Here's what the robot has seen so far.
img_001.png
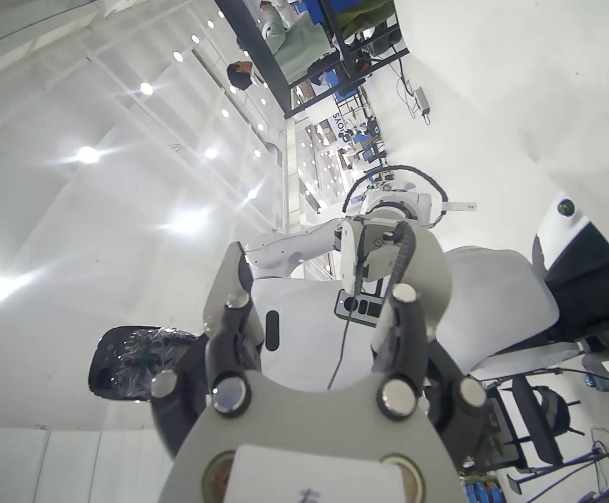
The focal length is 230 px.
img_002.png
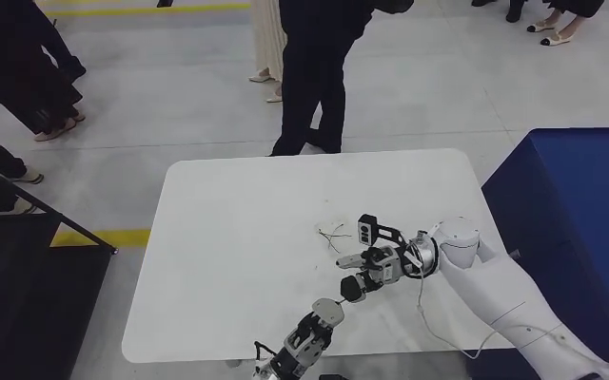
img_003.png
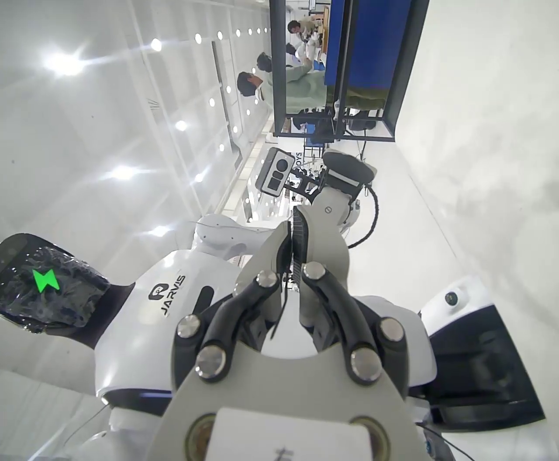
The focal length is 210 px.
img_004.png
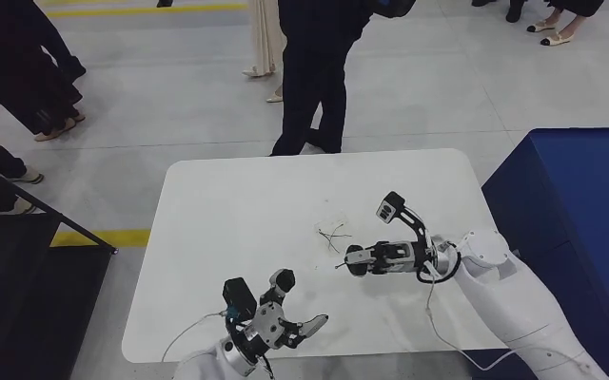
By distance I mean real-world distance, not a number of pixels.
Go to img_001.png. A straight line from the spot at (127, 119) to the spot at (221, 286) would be 466 cm long.
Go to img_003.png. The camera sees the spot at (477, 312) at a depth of 58 cm.
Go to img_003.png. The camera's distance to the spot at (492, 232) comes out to 25 cm.
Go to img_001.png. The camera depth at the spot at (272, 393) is 6 cm.
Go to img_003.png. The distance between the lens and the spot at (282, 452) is 4 cm.
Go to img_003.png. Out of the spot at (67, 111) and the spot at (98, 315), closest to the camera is the spot at (98, 315).
